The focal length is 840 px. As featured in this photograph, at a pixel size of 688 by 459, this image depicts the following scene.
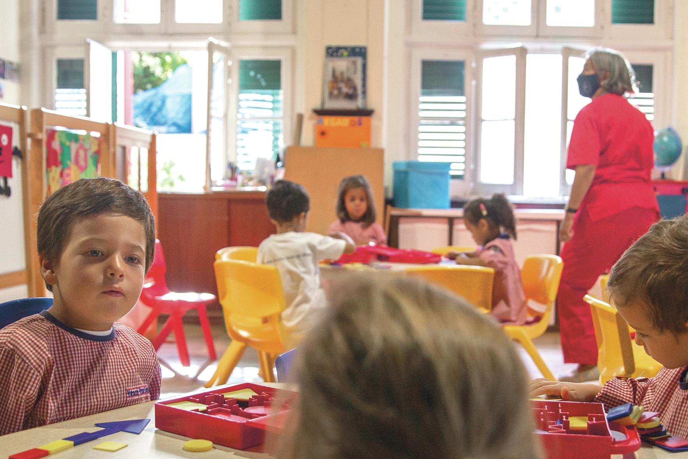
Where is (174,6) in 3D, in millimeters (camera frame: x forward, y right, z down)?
(6919, -1339, -1770)

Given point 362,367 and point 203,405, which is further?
point 203,405

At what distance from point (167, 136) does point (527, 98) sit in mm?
2907

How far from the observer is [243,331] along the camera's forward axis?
3.59 metres

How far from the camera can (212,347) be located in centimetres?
489

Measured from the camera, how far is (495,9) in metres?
6.68

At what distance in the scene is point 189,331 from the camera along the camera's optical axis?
6091 mm

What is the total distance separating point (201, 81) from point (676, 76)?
377 centimetres

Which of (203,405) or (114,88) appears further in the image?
(114,88)

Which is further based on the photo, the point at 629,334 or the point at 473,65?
the point at 473,65

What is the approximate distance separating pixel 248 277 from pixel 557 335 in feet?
10.3

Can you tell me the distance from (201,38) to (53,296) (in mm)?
5575

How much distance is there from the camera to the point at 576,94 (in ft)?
21.2

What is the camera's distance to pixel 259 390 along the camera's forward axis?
4.76 ft

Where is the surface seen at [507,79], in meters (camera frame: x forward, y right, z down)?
(6.62, 1.29, -1.18)

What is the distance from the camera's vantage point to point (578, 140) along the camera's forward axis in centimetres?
400

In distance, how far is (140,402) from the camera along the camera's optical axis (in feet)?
5.13

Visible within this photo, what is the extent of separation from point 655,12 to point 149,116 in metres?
4.13

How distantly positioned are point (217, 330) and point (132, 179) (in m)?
1.45

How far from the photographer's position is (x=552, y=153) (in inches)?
259

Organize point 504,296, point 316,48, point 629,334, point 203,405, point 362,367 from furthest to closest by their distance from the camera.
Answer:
1. point 316,48
2. point 504,296
3. point 629,334
4. point 203,405
5. point 362,367

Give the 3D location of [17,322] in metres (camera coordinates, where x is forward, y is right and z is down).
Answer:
(1.52, -0.57, 0.17)

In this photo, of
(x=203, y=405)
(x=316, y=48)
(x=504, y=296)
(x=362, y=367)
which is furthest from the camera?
(x=316, y=48)
